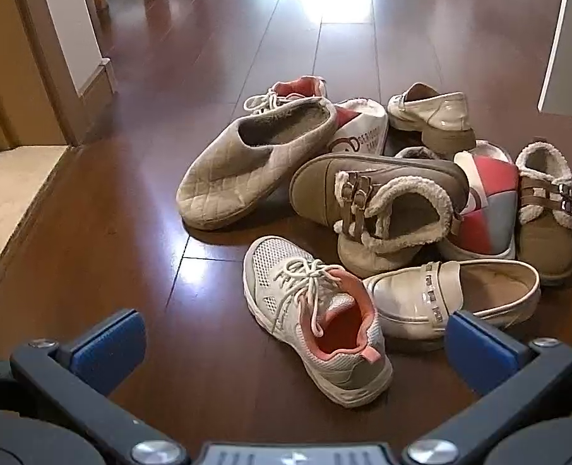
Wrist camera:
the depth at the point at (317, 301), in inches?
The depth is 21.6 in.
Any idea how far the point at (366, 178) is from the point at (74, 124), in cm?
My estimate is 64.0 cm.
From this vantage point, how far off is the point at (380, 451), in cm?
It's 6.3 cm away.
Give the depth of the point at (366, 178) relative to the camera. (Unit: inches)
That's 23.6 in.
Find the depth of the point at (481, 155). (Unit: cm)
Roughly 65.6 cm.
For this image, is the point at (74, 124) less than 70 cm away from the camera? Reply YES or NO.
NO
